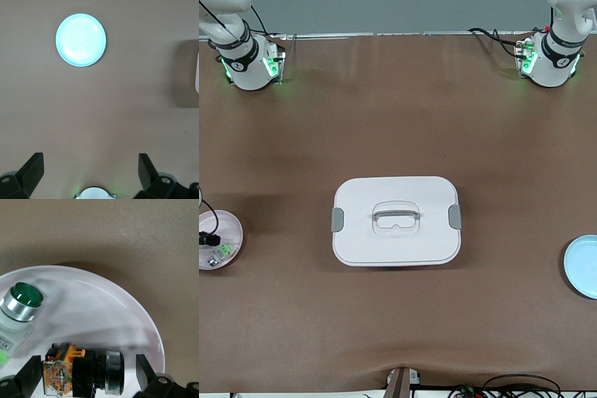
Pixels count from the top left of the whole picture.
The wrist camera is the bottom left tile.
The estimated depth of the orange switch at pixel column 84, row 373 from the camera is 128 mm.
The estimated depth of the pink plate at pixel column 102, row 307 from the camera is 141 mm.
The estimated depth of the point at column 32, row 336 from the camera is 152 mm.
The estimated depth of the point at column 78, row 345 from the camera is 154 mm.
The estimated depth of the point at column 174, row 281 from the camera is 137 mm.
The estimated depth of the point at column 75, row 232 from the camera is 128 mm.
